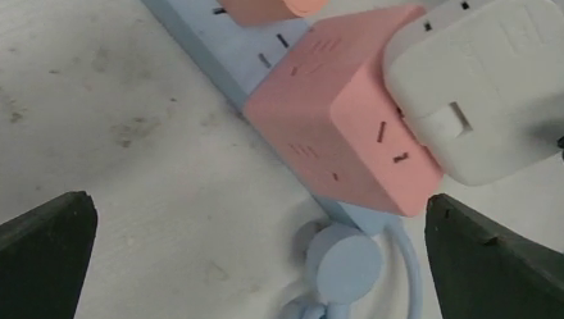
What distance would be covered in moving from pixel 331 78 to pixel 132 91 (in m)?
0.089

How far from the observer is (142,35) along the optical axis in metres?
0.233

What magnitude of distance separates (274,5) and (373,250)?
0.434 ft

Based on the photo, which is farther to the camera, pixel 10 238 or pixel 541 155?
pixel 541 155

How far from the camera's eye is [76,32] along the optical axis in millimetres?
218

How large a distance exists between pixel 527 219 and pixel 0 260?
376 mm

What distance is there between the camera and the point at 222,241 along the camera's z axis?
26.6 centimetres

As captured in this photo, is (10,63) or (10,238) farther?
(10,63)

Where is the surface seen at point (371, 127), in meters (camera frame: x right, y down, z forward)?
(0.031, -0.011, 0.192)

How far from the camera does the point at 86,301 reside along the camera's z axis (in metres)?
0.234

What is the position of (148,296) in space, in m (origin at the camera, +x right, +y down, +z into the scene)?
(-0.060, 0.061, 0.249)

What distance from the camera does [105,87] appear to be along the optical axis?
227 millimetres

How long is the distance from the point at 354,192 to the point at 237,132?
73 mm

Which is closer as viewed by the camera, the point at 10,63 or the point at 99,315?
the point at 10,63

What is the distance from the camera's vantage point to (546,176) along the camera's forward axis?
1.326 ft

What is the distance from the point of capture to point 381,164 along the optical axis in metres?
0.197

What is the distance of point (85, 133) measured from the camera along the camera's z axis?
225 mm

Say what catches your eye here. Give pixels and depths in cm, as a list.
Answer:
- white adapter (492,76): 17.4 cm
- pink cube adapter (339,113): 18.5 cm
